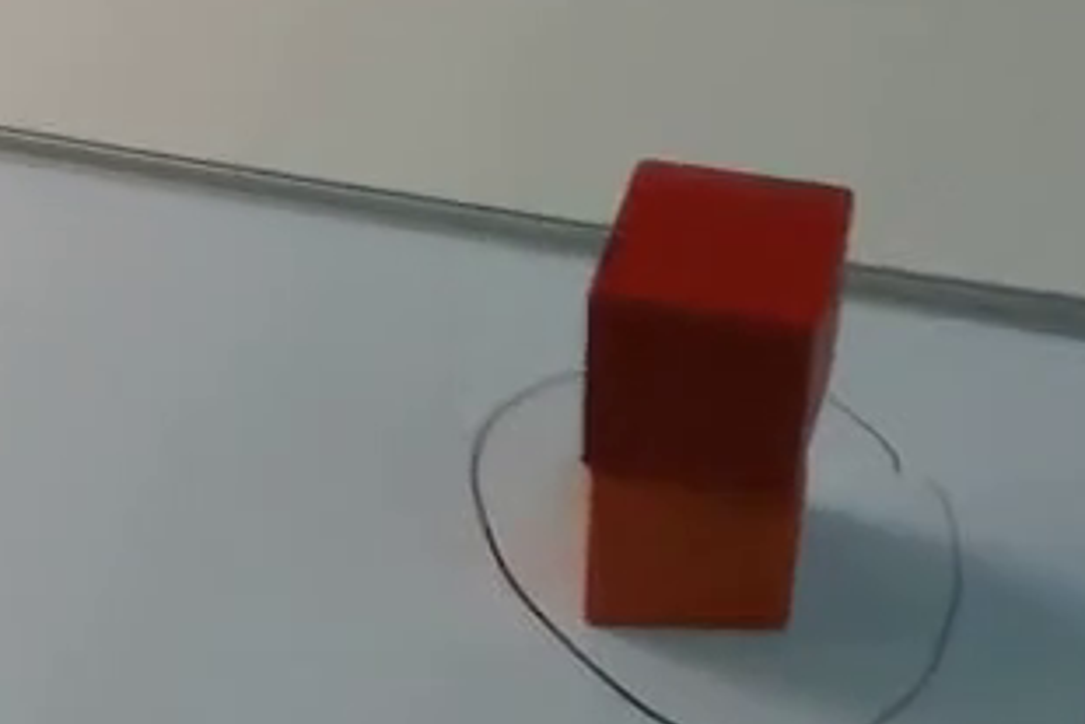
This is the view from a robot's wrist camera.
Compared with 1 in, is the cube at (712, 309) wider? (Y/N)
Y

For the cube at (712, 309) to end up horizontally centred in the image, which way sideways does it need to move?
left

